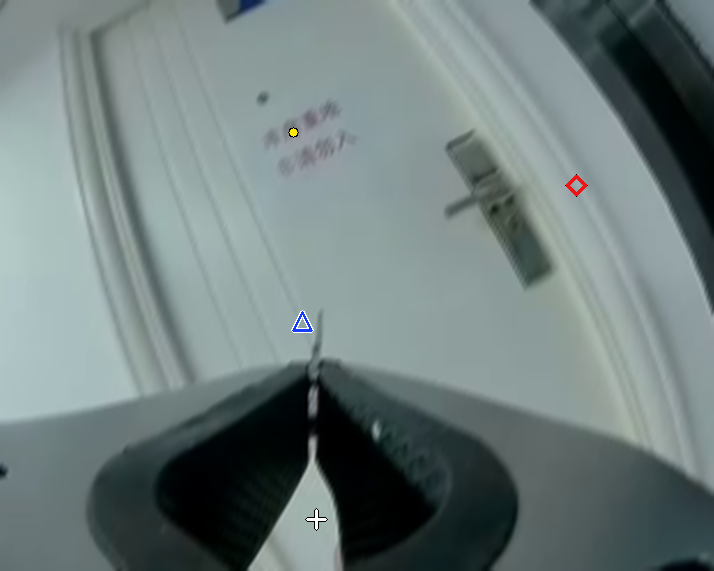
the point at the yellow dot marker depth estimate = 678 millimeters
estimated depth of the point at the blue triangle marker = 681 millimeters
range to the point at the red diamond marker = 609 millimeters
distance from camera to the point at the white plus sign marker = 671 millimeters
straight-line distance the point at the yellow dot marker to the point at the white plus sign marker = 802 millimeters
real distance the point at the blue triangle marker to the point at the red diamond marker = 590 millimeters
